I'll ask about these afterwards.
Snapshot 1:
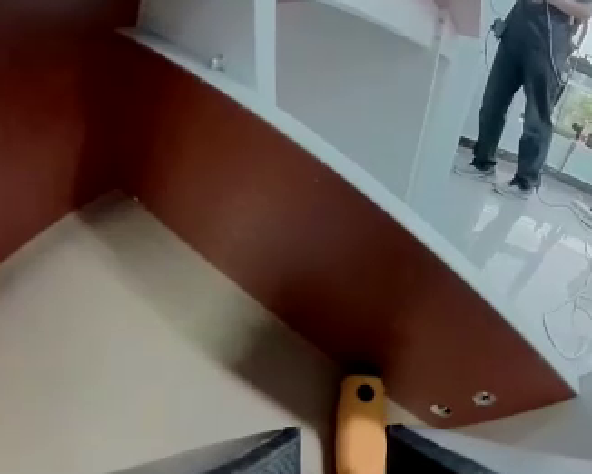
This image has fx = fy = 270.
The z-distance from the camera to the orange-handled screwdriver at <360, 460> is 10 cm.
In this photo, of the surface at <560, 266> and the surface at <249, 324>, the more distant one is the surface at <560, 266>.
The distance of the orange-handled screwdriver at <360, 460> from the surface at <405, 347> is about 6 cm.
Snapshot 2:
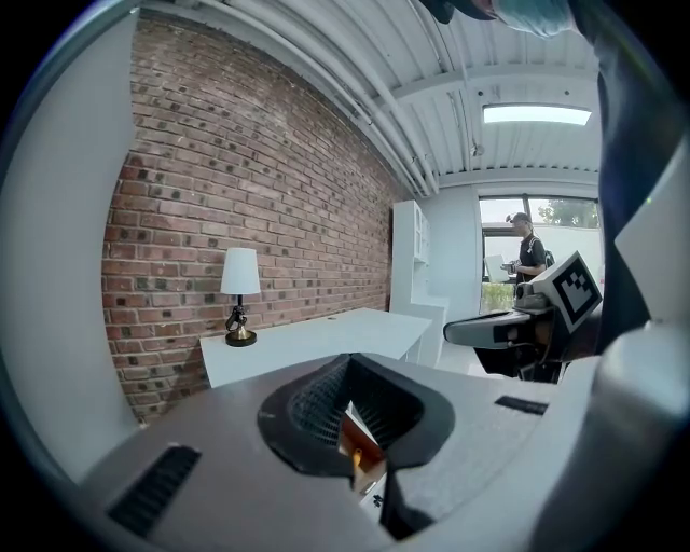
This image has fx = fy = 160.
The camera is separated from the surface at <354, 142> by 135 cm.
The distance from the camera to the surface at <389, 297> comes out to 203 cm.
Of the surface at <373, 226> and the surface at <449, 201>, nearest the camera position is the surface at <373, 226>.
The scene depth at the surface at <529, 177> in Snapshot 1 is 141 cm.
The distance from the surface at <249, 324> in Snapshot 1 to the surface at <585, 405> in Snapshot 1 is 18 cm.
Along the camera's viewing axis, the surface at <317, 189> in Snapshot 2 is 104 cm out.
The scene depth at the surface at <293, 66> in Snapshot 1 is 62 cm.
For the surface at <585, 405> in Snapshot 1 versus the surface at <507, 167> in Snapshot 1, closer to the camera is the surface at <585, 405> in Snapshot 1.
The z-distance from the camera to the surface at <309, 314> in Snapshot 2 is 104 cm.
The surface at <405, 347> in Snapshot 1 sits 12 cm from the camera.
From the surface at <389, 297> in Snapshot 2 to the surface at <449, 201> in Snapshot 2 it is 223 cm.
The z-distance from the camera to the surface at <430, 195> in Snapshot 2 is 280 cm.
